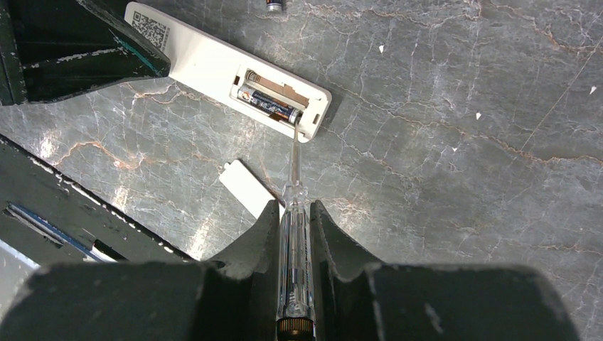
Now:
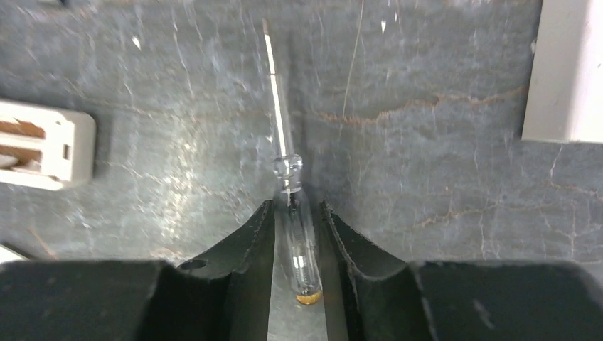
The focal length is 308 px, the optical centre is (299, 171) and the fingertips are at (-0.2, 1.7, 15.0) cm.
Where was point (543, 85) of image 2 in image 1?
out of view
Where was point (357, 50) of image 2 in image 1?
[558, 103]
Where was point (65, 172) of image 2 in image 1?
[311, 132]
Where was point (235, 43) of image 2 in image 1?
[458, 71]
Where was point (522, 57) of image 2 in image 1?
out of view
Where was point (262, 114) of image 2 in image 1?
[456, 130]
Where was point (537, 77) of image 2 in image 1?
out of view
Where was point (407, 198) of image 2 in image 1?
[543, 225]
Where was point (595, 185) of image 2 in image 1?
out of view
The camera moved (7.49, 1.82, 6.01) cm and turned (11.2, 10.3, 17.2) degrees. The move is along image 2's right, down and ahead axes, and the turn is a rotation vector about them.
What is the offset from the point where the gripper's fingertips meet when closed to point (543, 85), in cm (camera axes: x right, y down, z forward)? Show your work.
In image 1: out of view, so can't triangulate
Depth by eye ≈ 13.6 cm
Right of the camera ≈ 10.9 cm
Down from the camera ≈ -3.9 cm
Offset = (right, down, depth) − fingertips = (10.9, -3.9, 13.6) − (-0.2, 1.7, 15.0) = (11.1, -5.6, -1.4) cm
If I closed now, would that point be between the fingertips? no
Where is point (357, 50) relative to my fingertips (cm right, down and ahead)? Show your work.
In image 1: (558, 103)
Lens distortion: small
With the camera's turn undone = (558, 103) rotated by (-11.2, -10.3, -17.2) degrees = (450, 113)
Shift in x = 450 − 357 = 93 px
Pixels from centre = 450 − 299 = 151 px
Depth = (focal length × move right − pixels from centre × move ahead) ÷ shift = (308 × 7.49 − 151 × 6.01) ÷ 93 = (2306.92 − 907.51) ÷ 93 = 1399.41 ÷ 93 = 15.0 cm
Right of the camera = (x − centre x) × depth ÷ focal length = (357 − 299) × 15.0 ÷ 308 = 2.8 cm
Down from the camera = (y − centre y) × depth ÷ focal length = (50 − 171) × 15.0 ÷ 308 = -5.9 cm
Offset = (right, down, depth) − fingertips = (2.8, -5.9, 15.0) − (-0.2, 1.7, 15.0) = (3.0, -7.6, 0.0) cm
If I closed now, would that point be between the fingertips? no
